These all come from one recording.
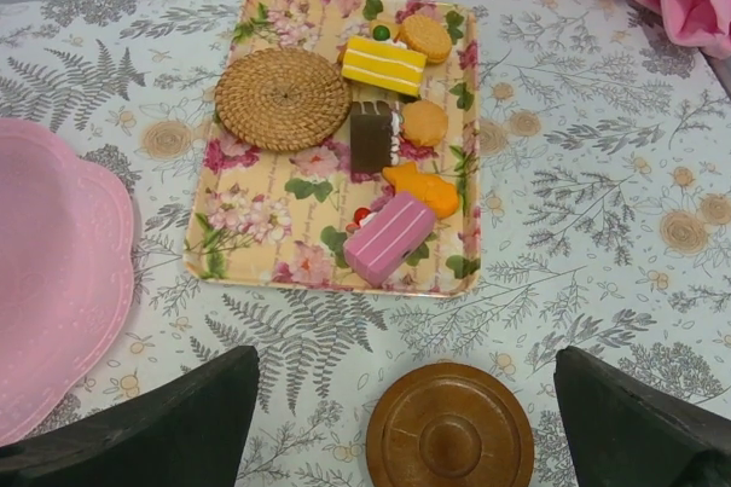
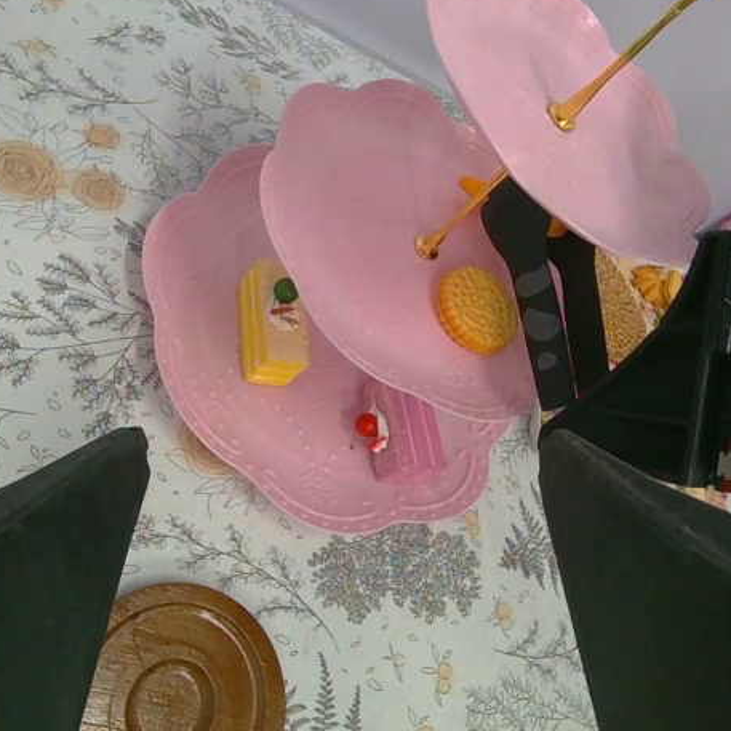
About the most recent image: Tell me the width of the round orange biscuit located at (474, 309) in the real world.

about 47 millimetres

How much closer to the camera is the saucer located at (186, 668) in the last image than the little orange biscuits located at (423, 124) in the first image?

107 millimetres

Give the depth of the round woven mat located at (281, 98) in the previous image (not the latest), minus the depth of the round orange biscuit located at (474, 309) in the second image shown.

71 millimetres

